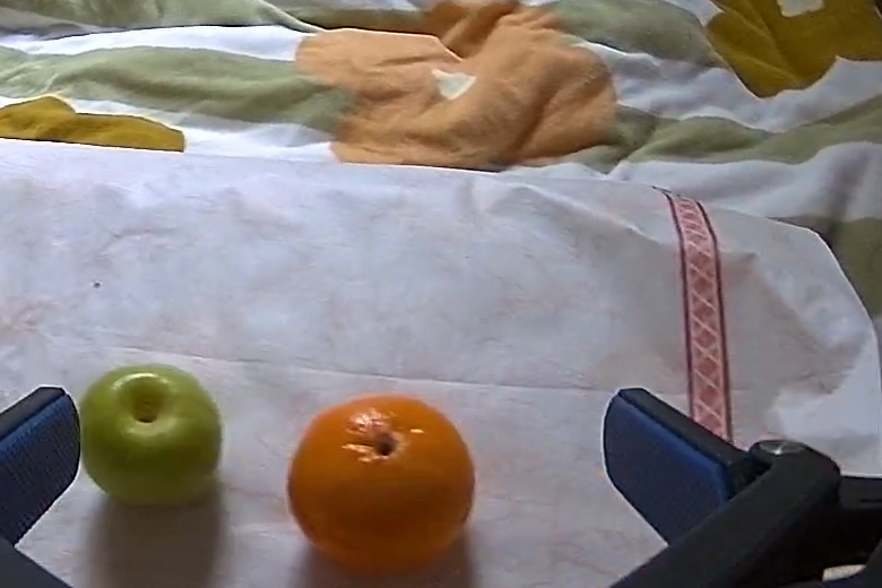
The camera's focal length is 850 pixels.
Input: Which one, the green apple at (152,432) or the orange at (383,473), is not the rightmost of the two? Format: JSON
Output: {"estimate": "the green apple"}
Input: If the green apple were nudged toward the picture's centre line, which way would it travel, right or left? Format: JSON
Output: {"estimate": "right"}
